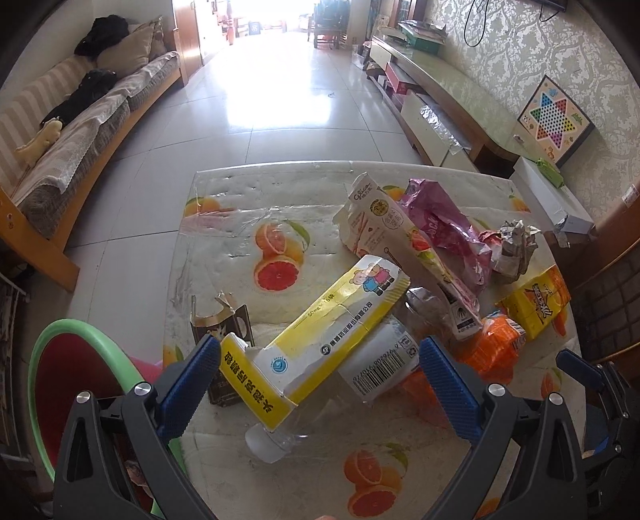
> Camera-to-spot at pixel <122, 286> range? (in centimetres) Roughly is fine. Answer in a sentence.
From the viewpoint of this photo, the spot at pixel <122, 286> is 64cm away.
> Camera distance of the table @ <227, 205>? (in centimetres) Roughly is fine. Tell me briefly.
The table @ <227, 205> has a depth from the camera of 26cm.
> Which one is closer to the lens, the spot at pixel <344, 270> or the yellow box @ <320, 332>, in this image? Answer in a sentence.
Of the two, the spot at pixel <344, 270> and the yellow box @ <320, 332>, the one nearest the camera is the yellow box @ <320, 332>.
